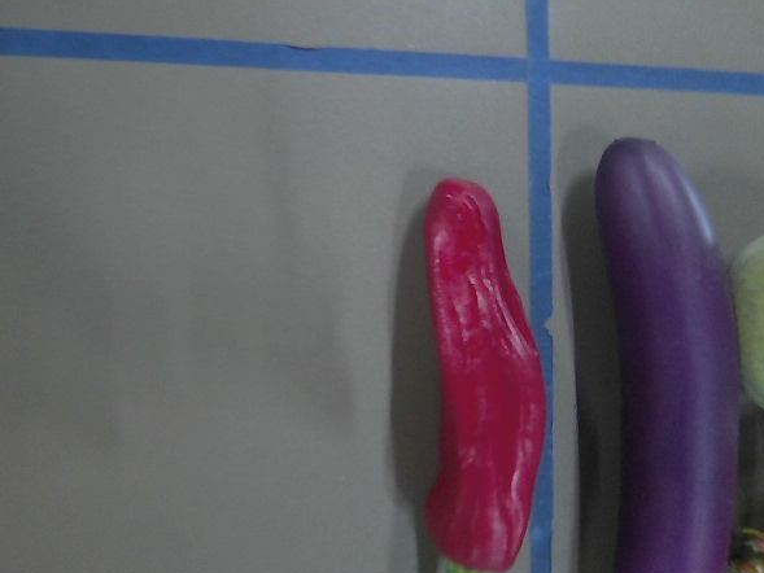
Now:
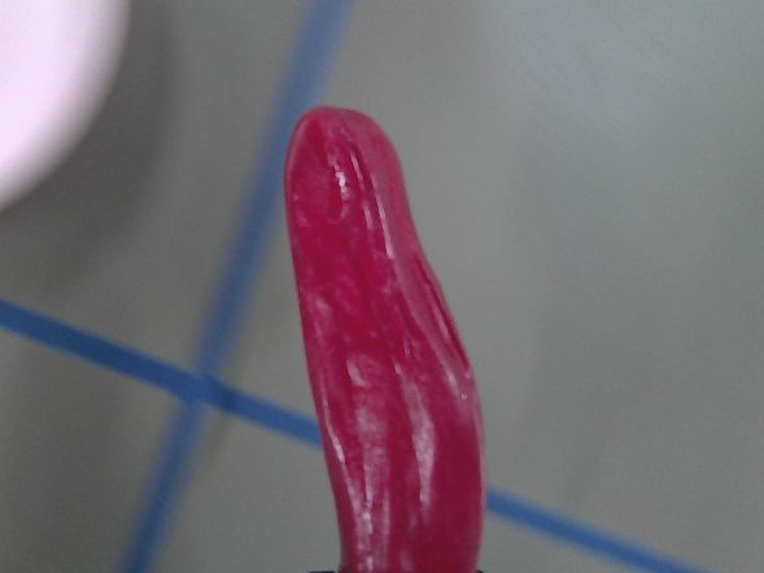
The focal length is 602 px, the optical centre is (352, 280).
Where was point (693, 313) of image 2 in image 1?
out of view
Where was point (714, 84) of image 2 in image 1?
out of view
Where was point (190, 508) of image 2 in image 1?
out of view
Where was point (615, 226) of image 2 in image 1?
out of view
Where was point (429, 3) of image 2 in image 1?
out of view
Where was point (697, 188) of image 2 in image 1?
out of view
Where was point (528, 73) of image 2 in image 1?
out of view
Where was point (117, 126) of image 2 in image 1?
out of view
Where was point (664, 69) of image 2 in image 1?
out of view
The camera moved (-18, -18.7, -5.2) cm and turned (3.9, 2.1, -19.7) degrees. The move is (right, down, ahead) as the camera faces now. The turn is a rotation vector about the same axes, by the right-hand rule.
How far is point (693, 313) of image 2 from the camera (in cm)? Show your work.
Same point in image 1: out of view, so can't triangulate
Depth: about 28.2 cm
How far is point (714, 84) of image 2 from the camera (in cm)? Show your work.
Same point in image 1: out of view, so can't triangulate
Depth: about 28.2 cm
